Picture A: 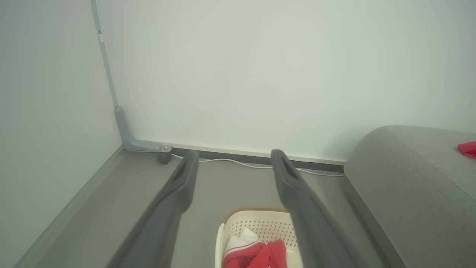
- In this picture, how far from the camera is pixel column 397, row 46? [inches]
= 24.1
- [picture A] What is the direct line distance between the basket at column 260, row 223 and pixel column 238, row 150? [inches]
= 16.4
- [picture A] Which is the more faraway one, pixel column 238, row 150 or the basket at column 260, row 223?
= pixel column 238, row 150
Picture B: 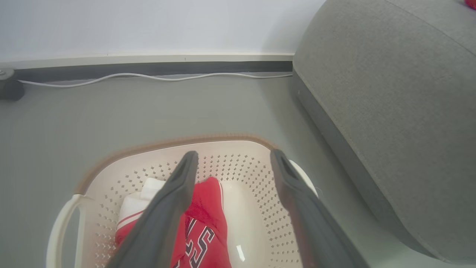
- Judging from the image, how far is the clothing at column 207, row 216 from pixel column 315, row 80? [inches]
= 16.2
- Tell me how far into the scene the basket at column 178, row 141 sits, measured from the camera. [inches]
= 11.0
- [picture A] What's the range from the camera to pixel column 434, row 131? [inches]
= 22.7
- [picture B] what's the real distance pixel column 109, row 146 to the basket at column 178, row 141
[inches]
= 10.3
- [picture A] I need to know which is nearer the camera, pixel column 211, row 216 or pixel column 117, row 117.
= pixel column 211, row 216
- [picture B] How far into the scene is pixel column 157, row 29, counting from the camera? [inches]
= 19.4
